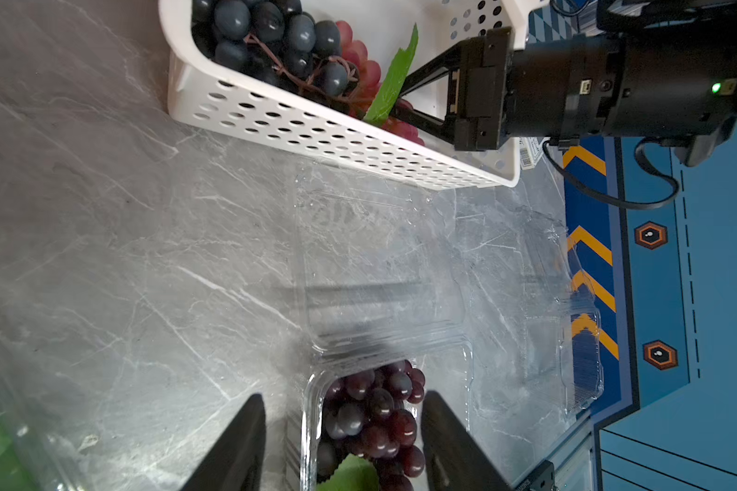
1. What vertical offset, in the gripper frame, lies between the green leaf @ x=388, y=94 and the gripper's approach axis, in cm?
7.0 cm up in the tool frame.
2. What is the fingertip distance to the container @ x=0, y=472, in cm?
About 16.6 cm.
3. How far away along the pointing direction is the green leaf @ x=388, y=94 from the gripper fingertips, in cm?
Approx. 17.0 cm.
